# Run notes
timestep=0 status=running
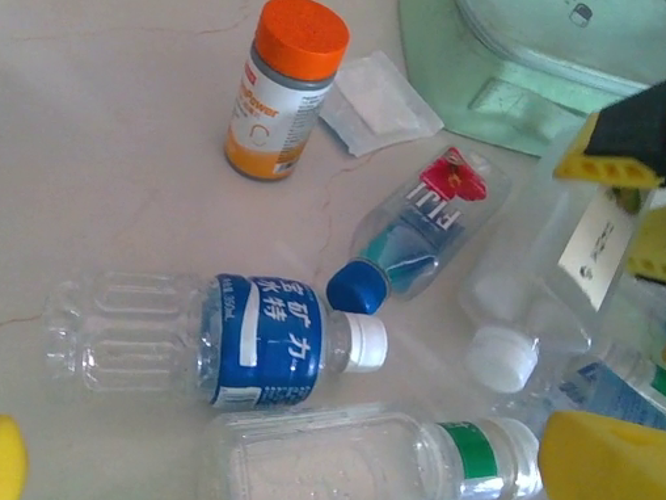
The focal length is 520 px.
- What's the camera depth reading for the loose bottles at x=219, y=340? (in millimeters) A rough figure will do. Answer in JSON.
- {"answer_mm": 222}
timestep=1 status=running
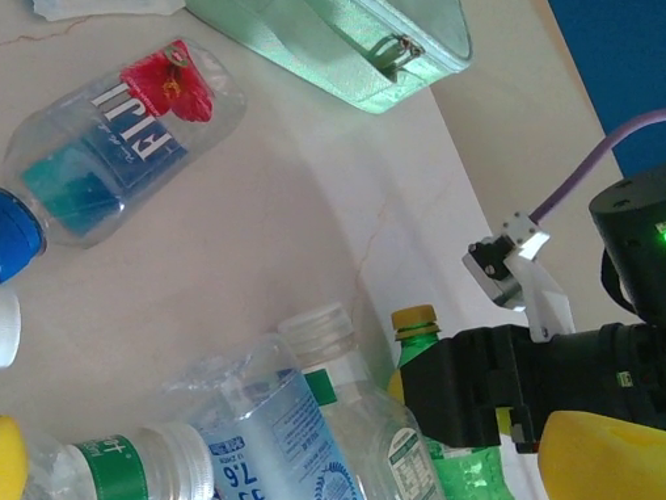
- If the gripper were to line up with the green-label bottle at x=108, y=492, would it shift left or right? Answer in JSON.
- {"answer": "left"}
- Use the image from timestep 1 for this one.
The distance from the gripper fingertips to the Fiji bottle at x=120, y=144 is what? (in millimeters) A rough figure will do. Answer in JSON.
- {"answer_mm": 153}
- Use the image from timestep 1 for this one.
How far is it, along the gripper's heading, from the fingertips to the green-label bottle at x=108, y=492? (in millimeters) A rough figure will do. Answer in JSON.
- {"answer_mm": 49}
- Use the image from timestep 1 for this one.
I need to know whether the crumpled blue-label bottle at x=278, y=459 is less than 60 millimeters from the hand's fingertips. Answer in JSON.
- {"answer": false}
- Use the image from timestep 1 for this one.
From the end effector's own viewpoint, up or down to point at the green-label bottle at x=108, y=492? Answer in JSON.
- {"answer": "down"}
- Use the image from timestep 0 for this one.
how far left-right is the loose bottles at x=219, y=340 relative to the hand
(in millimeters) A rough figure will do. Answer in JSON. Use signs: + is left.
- {"left_mm": 25}
